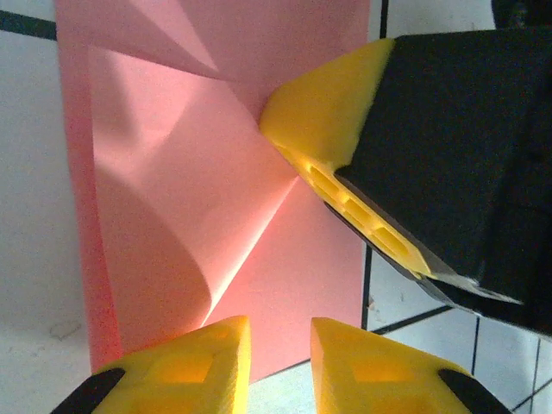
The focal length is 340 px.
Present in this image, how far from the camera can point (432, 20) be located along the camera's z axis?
0.145m

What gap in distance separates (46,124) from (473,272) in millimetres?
97

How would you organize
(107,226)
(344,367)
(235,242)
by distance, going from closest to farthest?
(344,367) → (107,226) → (235,242)

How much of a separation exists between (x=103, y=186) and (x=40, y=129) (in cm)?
1.8

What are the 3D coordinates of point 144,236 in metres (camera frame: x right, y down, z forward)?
(-0.035, 0.007, 0.091)

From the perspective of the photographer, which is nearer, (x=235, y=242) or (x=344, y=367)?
(x=344, y=367)

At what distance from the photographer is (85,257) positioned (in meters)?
0.084

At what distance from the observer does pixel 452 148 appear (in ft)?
0.232

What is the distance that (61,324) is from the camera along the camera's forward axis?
83mm

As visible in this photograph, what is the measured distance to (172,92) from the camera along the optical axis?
91mm

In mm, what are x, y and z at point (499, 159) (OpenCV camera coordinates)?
(46, -10, 68)

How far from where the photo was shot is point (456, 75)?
0.239 ft

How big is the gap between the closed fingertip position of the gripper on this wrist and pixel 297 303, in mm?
31

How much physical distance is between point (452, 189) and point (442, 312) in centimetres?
13.3

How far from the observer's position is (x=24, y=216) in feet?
0.251

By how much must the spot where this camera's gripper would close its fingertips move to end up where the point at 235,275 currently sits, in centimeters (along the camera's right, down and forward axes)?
(-1.4, -1.3, 1.4)

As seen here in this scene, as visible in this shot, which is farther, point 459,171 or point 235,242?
point 235,242

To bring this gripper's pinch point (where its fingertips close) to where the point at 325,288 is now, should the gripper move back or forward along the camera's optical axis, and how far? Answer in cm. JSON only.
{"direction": "forward", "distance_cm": 3.7}

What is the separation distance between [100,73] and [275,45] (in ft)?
0.171

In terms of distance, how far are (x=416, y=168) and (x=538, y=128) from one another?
2.7 cm

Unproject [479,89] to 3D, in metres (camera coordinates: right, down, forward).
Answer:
(0.043, -0.025, 0.071)

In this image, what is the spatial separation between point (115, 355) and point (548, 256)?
106mm

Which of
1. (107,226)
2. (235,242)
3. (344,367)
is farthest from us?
(235,242)

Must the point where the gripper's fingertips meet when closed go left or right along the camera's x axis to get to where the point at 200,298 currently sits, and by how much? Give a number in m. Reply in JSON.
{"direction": "left", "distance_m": 0.024}

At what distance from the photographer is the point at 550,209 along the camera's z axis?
0.231 ft

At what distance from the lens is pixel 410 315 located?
6.40 inches

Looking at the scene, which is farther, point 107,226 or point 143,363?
point 107,226
